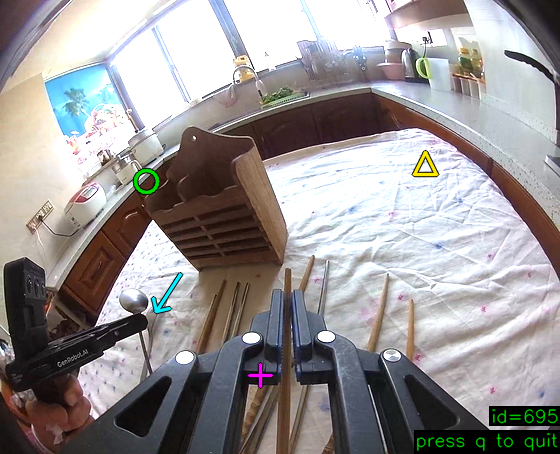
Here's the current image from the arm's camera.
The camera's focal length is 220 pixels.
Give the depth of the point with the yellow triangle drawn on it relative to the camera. 0.314 m
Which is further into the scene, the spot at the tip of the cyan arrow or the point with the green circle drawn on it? the point with the green circle drawn on it
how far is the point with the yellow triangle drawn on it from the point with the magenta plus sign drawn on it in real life 0.408 m
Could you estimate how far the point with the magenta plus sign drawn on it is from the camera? 0.068 m
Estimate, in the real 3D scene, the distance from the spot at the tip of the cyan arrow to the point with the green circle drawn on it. 1.225 m
